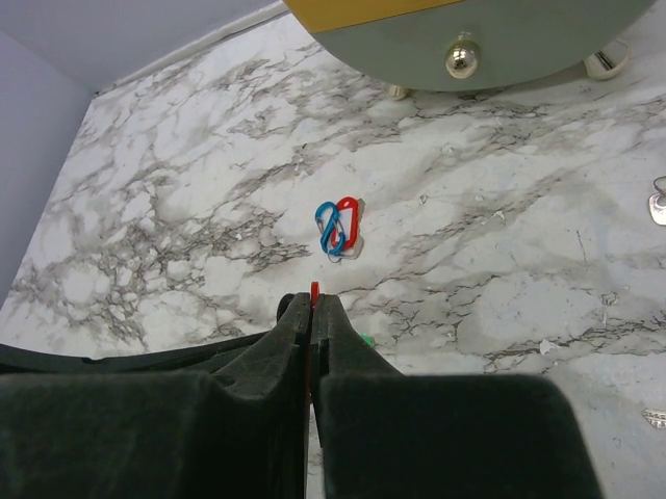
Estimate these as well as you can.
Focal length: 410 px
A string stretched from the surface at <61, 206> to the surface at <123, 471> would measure 73.4 centimetres.
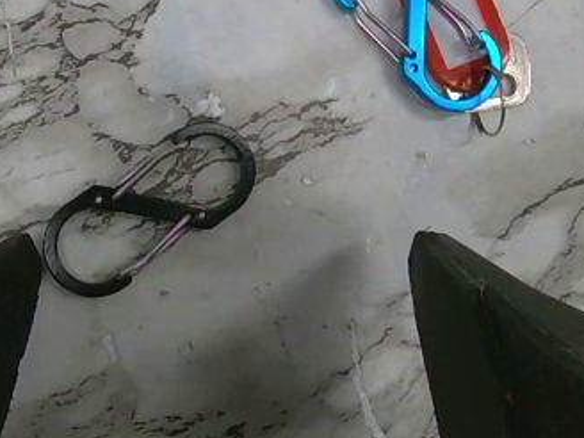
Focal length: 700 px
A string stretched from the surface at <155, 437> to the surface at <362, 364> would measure 5.1 centimetres.
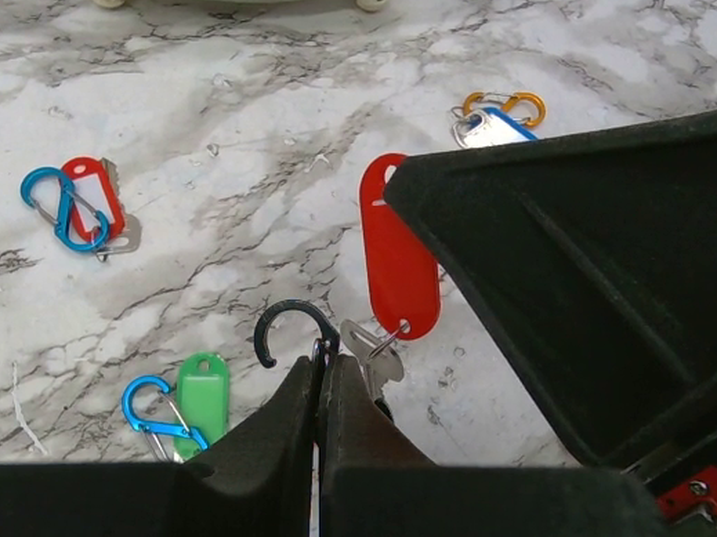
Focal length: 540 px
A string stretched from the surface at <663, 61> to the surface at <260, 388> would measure 35.7 centimetres.
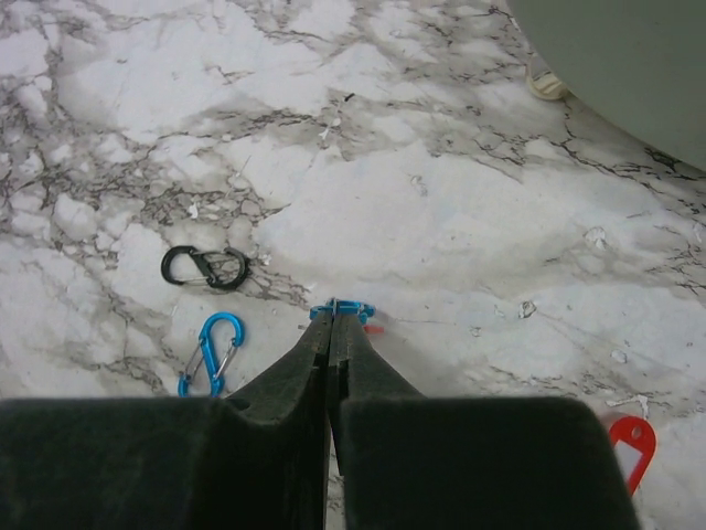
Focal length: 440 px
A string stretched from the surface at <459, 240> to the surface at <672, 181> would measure 9.7 centimetres.
